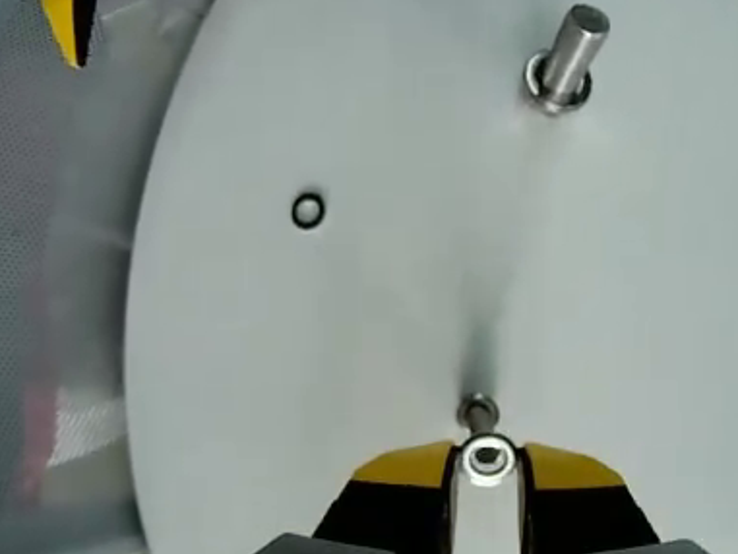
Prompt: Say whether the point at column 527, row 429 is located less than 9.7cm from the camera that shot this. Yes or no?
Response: No

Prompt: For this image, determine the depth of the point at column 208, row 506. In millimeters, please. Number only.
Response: 201

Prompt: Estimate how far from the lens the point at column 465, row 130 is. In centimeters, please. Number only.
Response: 19.0

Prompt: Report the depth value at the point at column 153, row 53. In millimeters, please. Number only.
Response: 231

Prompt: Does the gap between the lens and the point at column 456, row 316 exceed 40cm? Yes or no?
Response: No

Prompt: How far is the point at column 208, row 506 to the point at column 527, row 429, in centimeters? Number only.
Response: 18.4

